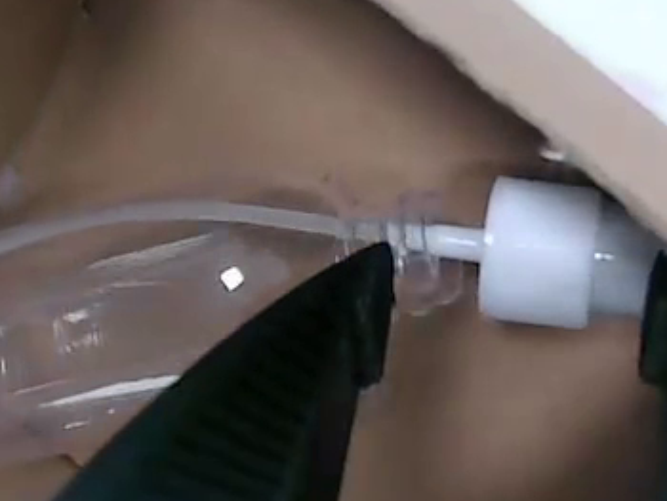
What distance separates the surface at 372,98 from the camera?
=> 152 millimeters.
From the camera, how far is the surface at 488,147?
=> 146 millimeters.
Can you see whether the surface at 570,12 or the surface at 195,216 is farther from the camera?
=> The surface at 195,216.
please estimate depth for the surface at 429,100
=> 148 millimeters.
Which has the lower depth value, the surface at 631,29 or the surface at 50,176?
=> The surface at 631,29.
